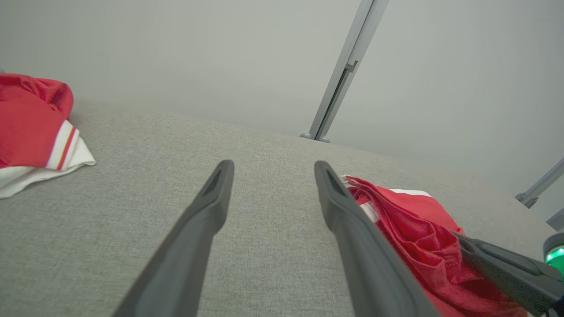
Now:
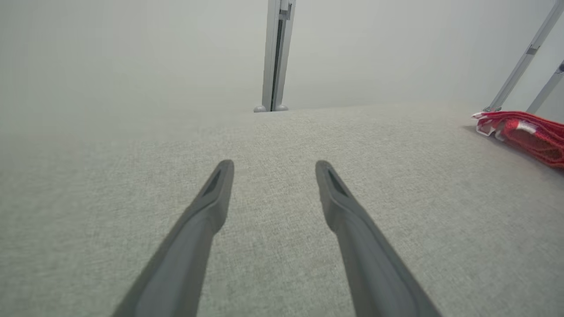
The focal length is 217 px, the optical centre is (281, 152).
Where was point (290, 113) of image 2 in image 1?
[333, 146]
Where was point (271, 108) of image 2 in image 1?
[315, 137]
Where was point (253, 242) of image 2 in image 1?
[301, 218]
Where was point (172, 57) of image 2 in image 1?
[254, 79]
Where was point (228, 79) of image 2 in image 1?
[289, 105]
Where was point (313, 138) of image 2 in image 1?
[350, 170]
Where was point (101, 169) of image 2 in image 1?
[212, 148]
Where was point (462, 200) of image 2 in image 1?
hidden
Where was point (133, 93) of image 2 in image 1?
[216, 96]
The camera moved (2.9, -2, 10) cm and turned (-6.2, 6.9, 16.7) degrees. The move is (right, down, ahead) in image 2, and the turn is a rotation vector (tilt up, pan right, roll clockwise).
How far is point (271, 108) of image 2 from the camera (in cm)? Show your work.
Same point in image 1: (315, 137)
Lens distortion: small
Without the rotation = (315, 137) rotated by (6.2, -6.9, -16.7) degrees = (280, 108)
Disparity in x = 280 − 271 = 9 px, too small to triangulate
Depth ≈ 66.6 cm
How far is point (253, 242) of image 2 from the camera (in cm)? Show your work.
Same point in image 1: (301, 218)
Lens distortion: small
Without the rotation = (301, 218) rotated by (6.2, -6.9, -16.7) degrees = (289, 188)
Disparity in y = 188 − 242 = -54 px
Pixels from centre = 188 − 152 = 36 px
Depth = (focal length × move down − pixels from centre × move ahead) ÷ disparity = (217 × (-2) − 36 × 10) ÷ (-54) = (-434 − 360) ÷ (-54) = -794 ÷ (-54) = 14.7 cm
